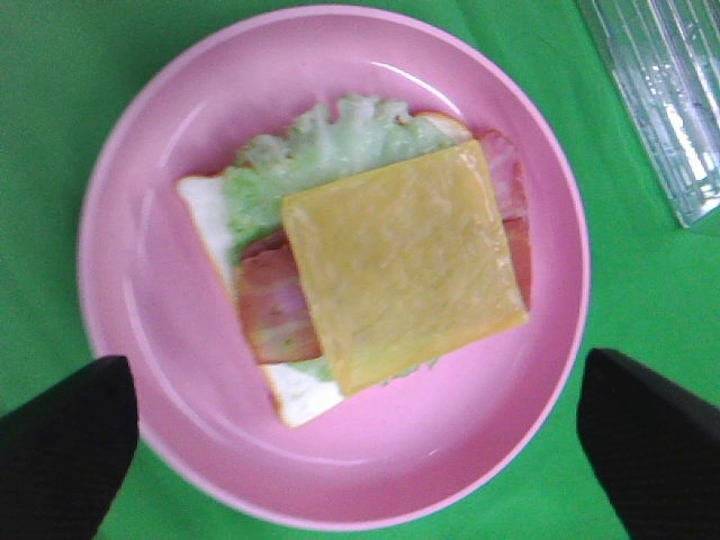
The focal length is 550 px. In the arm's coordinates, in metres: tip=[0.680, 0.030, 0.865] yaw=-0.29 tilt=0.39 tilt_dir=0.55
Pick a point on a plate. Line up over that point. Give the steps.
Plate: at (125, 225)
Spot straight below the gripper: (287, 310)
Offset right in the image ~ -0.057 m
Offset up in the image ~ 0.031 m
Image right, in the arm's axes = (cos(yaw), sin(yaw)) = (cos(-0.29), sin(-0.29)) = (0.958, -0.286)
Image up, in the arm's axes = (-sin(yaw), cos(yaw)) = (0.286, 0.958)
Move = offset right * image right + offset up * image up = -0.057 * (0.958, -0.286) + 0.031 * (0.286, 0.958) = (-0.046, 0.046) m
Target = tip + move = (0.680, 0.030) + (-0.046, 0.046) = (0.634, 0.076) m
Distance to move = sqrt((-0.046)**2 + 0.046**2) = 0.065 m
Lined up to begin with (within 0.02 m)? 0.065 >= 0.02, so no
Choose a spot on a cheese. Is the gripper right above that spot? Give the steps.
Cheese: at (399, 259)
Spot straight below the gripper: (287, 310)
Offset right in the image ~ 0.043 m
Offset up in the image ~ 0.019 m
Image right, in the arm's axes = (cos(yaw), sin(yaw)) = (cos(-0.29), sin(-0.29)) = (0.958, -0.286)
Image up, in the arm's axes = (-sin(yaw), cos(yaw)) = (0.286, 0.958)
Move = offset right * image right + offset up * image up = 0.043 * (0.958, -0.286) + 0.019 * (0.286, 0.958) = (0.047, 0.006) m
Target = tip + move = (0.680, 0.030) + (0.047, 0.006) = (0.727, 0.036) m
Distance to move = sqrt(0.047**2 + 0.006**2) = 0.047 m
Lined up (within 0.02 m)? 0.047 >= 0.02, so no
